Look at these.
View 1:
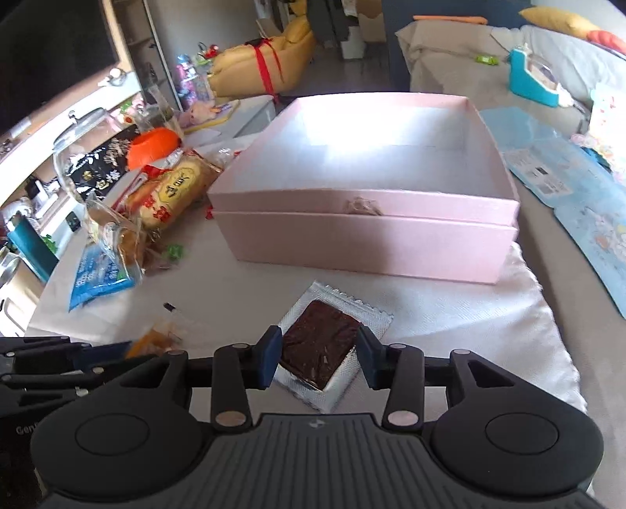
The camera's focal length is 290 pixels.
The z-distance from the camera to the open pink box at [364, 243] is 7.0 in.
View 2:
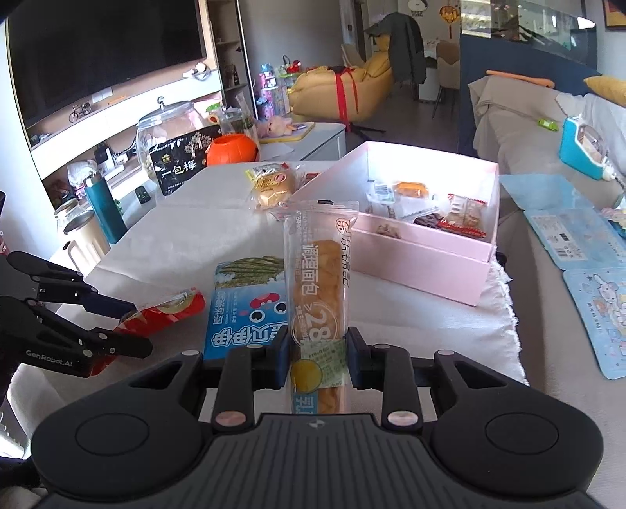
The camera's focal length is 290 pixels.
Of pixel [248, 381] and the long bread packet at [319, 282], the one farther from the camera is the long bread packet at [319, 282].
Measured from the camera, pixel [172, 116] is 31.3 in away.
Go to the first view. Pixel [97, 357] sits 6.0 in from the camera.
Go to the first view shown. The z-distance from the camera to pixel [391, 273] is 7.5 in.
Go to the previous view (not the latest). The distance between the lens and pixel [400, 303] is 7.0 in.
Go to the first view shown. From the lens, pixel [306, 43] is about 55.9 in away.
